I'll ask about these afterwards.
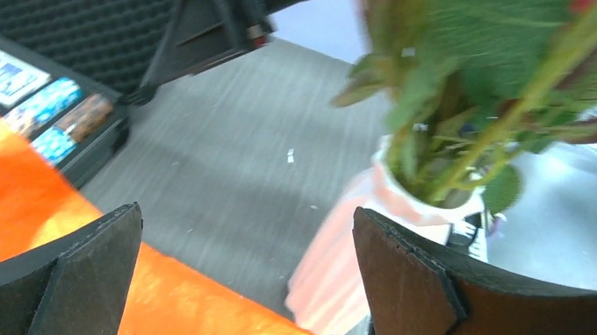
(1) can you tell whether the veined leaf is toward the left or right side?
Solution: right
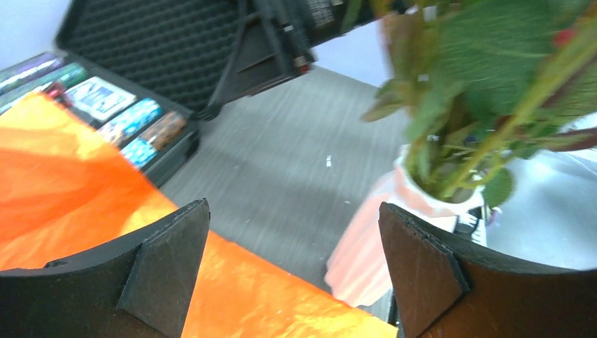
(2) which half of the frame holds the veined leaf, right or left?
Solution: right
